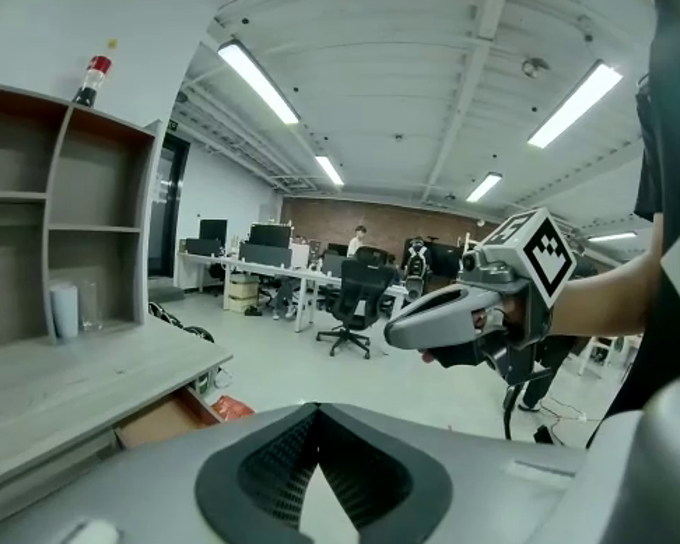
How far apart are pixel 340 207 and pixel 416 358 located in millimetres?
3866

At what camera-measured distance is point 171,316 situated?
1276 mm

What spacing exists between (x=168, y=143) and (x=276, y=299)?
316.5 cm

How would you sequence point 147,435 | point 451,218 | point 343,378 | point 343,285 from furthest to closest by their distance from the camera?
point 451,218, point 343,285, point 343,378, point 147,435

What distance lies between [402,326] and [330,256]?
7.588 ft

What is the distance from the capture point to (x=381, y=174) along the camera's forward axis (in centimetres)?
421.6

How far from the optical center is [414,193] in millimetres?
4641

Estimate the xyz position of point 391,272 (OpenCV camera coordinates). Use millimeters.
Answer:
(481, -5, 1981)

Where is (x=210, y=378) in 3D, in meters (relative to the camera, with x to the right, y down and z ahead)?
(-0.860, 0.699, 1.133)

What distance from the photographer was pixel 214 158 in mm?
3461

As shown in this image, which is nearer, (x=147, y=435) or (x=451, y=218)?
(x=147, y=435)

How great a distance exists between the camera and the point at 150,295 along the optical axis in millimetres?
2338

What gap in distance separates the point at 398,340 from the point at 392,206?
5074mm

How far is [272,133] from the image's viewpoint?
3.095m

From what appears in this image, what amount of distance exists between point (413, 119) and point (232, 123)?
245.8cm

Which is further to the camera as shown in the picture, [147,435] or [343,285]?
[343,285]

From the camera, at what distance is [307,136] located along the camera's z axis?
3078mm

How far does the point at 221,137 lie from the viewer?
10.433 ft

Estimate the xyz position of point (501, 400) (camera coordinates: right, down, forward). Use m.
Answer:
(1.615, 1.184, 1.575)

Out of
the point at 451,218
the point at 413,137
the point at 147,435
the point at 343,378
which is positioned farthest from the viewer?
the point at 451,218

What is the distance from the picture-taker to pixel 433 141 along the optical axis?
2.766m

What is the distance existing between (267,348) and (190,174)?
10.967 feet

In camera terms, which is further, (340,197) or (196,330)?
(340,197)
